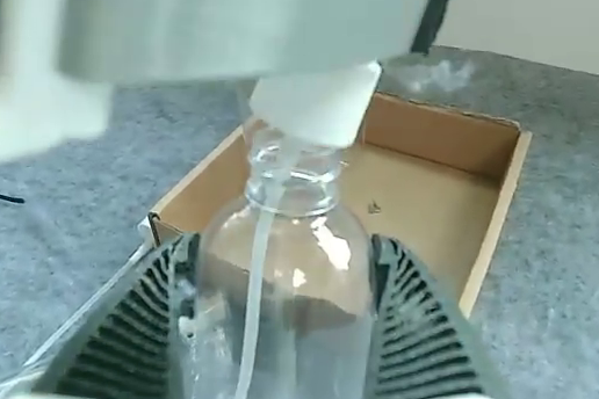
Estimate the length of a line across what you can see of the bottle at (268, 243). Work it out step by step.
Real size ≈ 3.8 cm
Endpoints: (200, 242), (371, 246)
Size in pixels = √((371 − 200)² + (246 − 242)²) = 171 px
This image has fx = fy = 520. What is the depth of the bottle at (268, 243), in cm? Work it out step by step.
Depth = focal length × real size / size in pixels = 520 × 3.8 / 171 = 11.6 cm
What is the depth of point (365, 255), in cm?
11.4
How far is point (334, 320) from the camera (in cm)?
10.8
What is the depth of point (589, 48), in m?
0.418
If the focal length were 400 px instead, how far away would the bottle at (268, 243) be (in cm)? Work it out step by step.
Depth = focal length × real size / size in pixels = 400 × 3.8 / 171 = 8.9 cm
